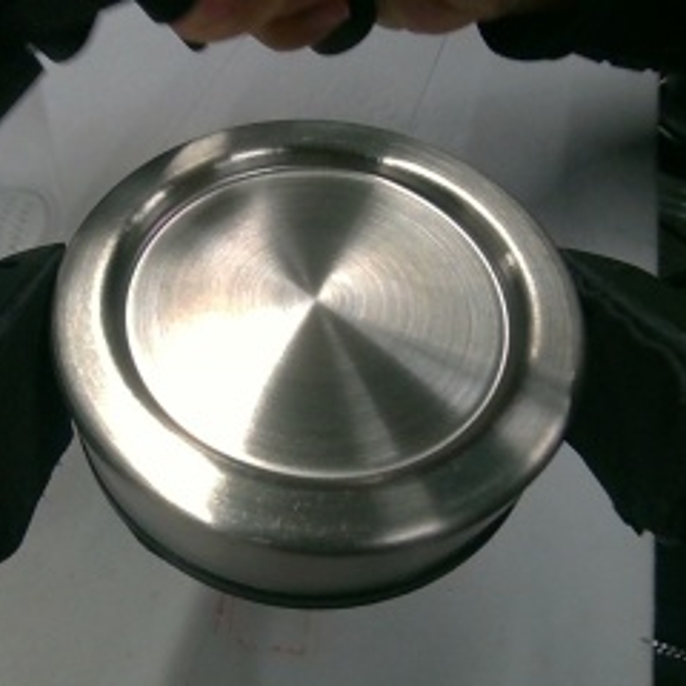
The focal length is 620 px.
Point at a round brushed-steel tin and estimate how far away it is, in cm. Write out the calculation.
Location: (315, 315)
Endpoints: (61, 363), (578, 363)
Span in the image = 578 - 61 = 517 px
Physical span ~ 6.9 cm
Depth = focal length * physical span / span in the image = 620 * 6.9 / 517 = 8.3 cm
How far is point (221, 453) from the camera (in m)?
0.08
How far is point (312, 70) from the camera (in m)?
0.30
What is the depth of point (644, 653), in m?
0.16
